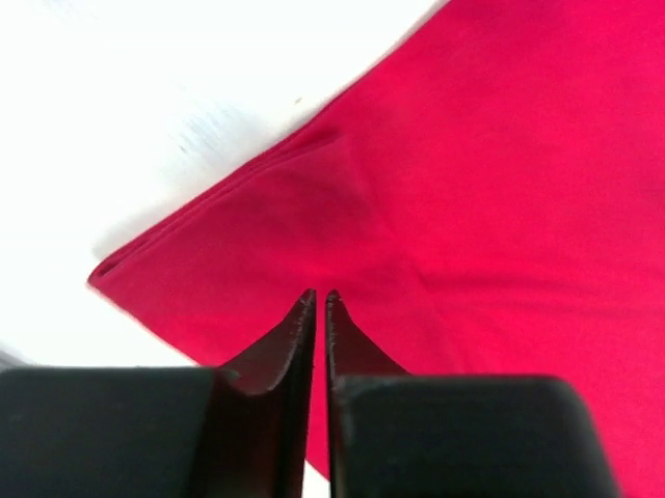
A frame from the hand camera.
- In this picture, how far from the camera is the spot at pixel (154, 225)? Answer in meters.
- About 0.171 meters.
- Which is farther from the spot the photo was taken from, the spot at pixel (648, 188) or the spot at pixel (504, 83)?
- The spot at pixel (648, 188).
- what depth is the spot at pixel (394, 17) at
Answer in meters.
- About 0.145 meters.
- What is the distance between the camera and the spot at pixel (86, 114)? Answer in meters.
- About 0.149 meters.
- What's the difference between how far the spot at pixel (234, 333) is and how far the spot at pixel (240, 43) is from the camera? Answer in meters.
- About 0.050 meters.
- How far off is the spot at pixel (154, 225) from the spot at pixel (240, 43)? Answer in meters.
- About 0.081 meters.
